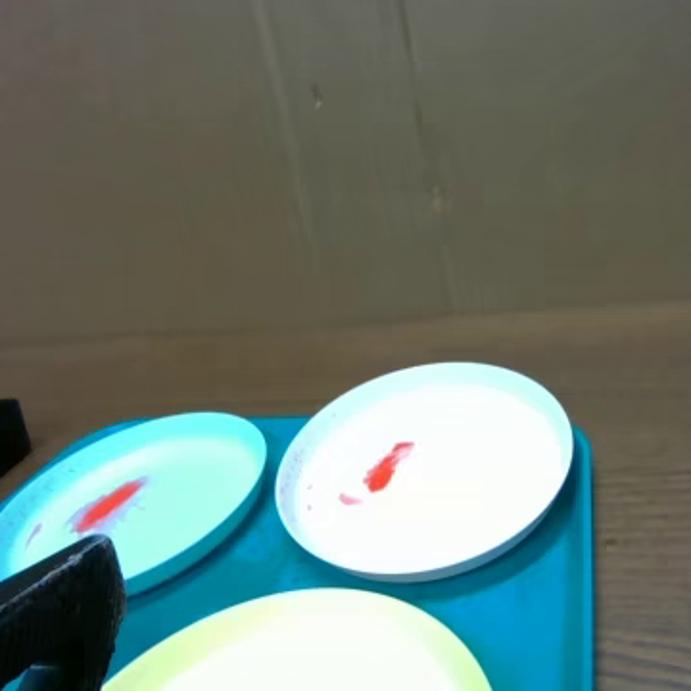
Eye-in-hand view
horizontal and vertical fingertip correction for the yellow-green plate at (x=327, y=636) (cm; use signs: + is right and down) ... -4.4, +18.1
jaw tips to the yellow-green plate at (x=327, y=636) forward along the tool axis (cm) ... 14.1
